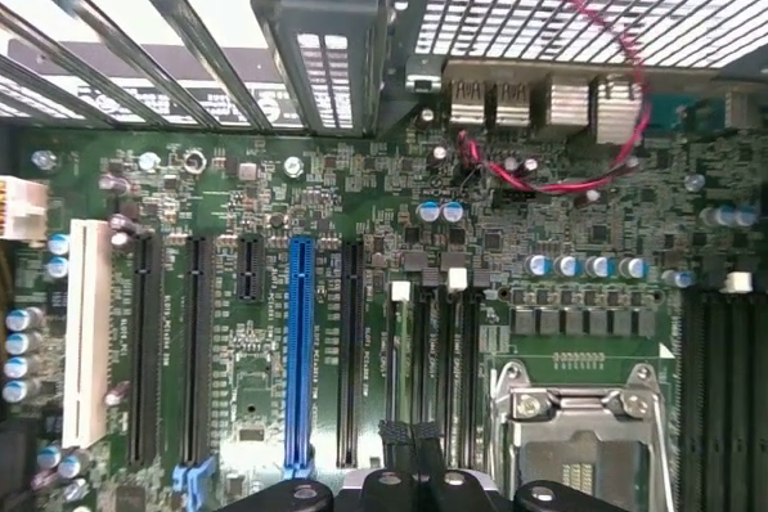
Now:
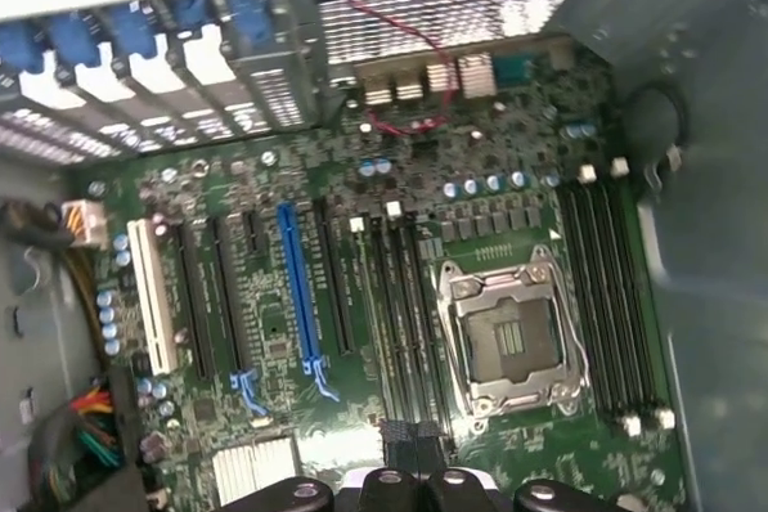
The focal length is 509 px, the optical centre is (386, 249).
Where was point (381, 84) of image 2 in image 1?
[475, 96]
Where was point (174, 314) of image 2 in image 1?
[115, 359]
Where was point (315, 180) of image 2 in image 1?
[352, 211]
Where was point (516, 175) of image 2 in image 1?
[634, 262]
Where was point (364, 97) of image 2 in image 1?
[448, 109]
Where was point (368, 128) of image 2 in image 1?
[442, 153]
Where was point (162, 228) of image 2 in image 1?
[122, 236]
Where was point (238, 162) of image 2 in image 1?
[250, 164]
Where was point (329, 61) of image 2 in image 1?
[417, 47]
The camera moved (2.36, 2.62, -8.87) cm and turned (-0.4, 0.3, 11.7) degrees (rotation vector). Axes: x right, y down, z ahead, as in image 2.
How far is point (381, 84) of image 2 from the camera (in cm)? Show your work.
Same point in image 1: (475, 96)
Lens distortion: small
Without the rotation = (475, 96) rotated by (0.4, -0.3, -11.7) degrees = (439, 78)
Parallax in x = 439 - 381 = 58 px
Pixels from centre = 439 - 386 = 53 px
Depth = (focal length * move right - pixels from centre * move ahead) / parallax = (509 * 2.36 - 53 * (-8.87)) / 58 = (1201.24 - (-470.11)) / 58 = 1671.35 / 58 = 28.8 cm
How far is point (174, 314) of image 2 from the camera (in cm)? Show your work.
Same point in image 1: (115, 359)
Lens distortion: small
Without the rotation = (115, 359) rotated by (0.4, -0.3, -11.7) degrees = (140, 409)
Parallax in y = 409 - 314 = 95 px
Pixels from centre = 409 - 249 = 160 px
Depth = (focal length * move down - pixels from centre * move ahead) / parallax = (509 * 2.62 - 160 * (-8.87)) / 95 = (1333.58 - (-1419.2)) / 95 = 2752.78 / 95 = 29.0 cm
